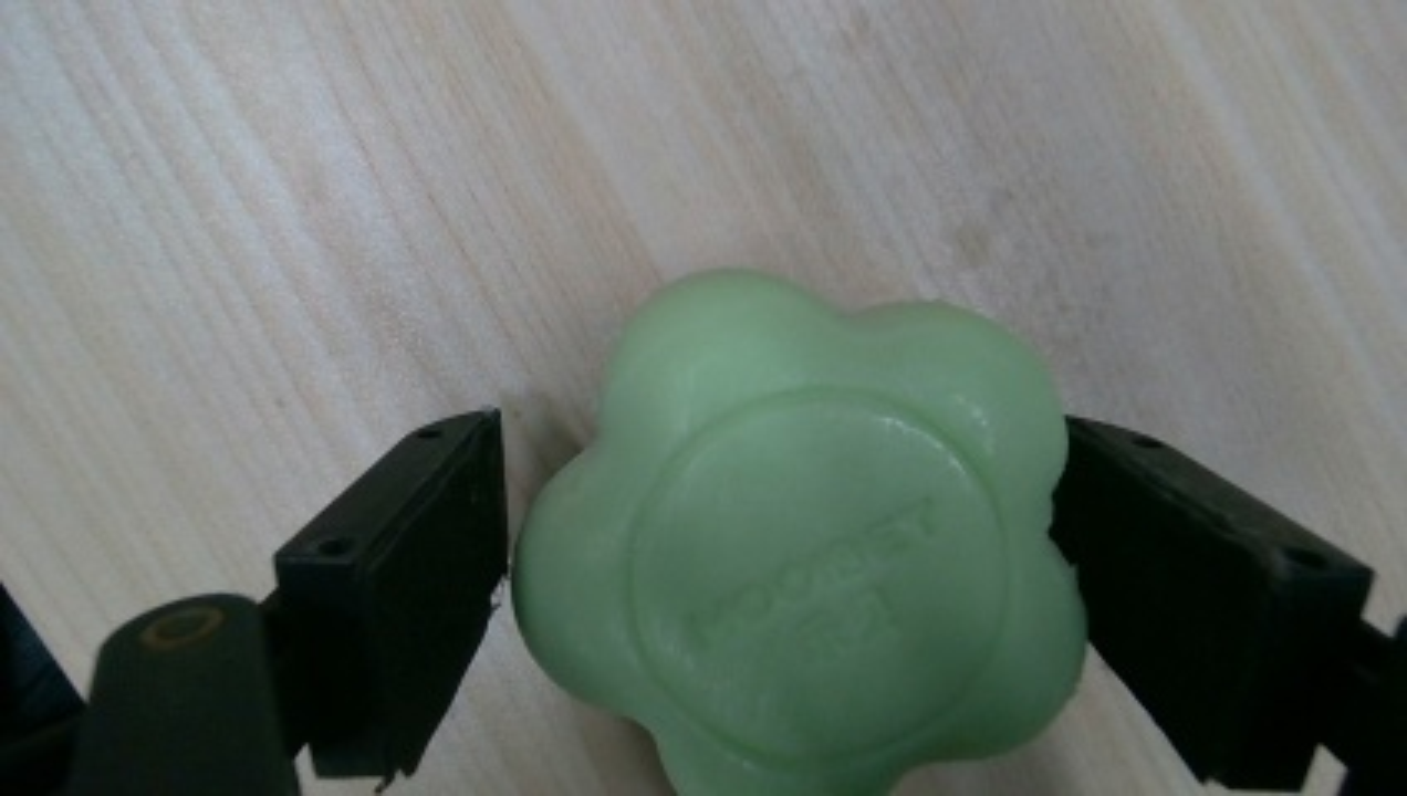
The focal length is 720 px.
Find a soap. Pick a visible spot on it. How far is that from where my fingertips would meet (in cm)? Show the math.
Where the fingertips would meet: pixel (758, 453), depth ≈ 11.2 cm
Soap: pixel (798, 595), depth ≈ 7.2 cm
Forward = object depth - fingertip depth = 7.2 - 11.2 = -4.0 cm
Right of the fingertips ≈ 0.1 cm
Down from the fingertips ≈ 1.1 cm
Total distance = √(forward² + right² + down²) = √((-4.0)² + 0.1² + 1.1²) = 4.1 cm
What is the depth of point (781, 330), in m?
0.072
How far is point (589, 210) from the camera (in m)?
0.101
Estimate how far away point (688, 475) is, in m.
0.071
